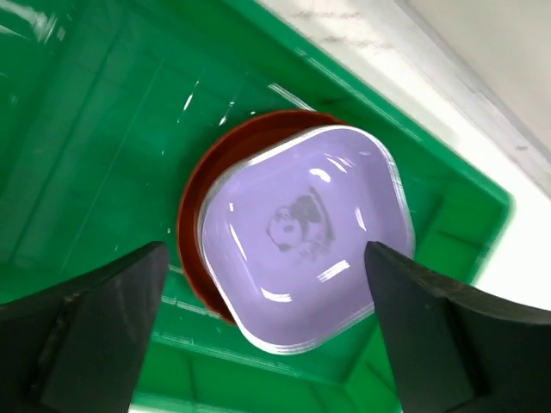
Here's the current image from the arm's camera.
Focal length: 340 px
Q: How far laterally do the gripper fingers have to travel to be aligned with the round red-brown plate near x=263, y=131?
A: left by 0.004 m
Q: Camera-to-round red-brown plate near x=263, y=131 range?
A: 0.241 m
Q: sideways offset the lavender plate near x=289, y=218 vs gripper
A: right by 0.015 m
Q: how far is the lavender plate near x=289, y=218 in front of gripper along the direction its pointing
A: 0.074 m
